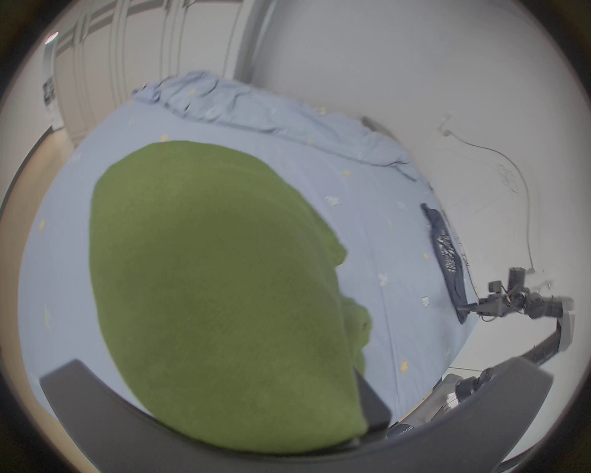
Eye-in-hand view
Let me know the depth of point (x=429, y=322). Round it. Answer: 39cm
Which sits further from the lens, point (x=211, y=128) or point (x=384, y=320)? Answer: Point (x=211, y=128)
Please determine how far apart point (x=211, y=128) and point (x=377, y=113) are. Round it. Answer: 170cm
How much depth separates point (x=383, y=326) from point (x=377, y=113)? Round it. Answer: 96cm
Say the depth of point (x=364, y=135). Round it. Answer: 72cm
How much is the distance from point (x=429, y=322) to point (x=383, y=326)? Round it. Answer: 25cm
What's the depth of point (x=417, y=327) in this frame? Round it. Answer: 36cm
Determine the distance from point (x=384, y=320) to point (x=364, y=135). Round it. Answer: 86cm
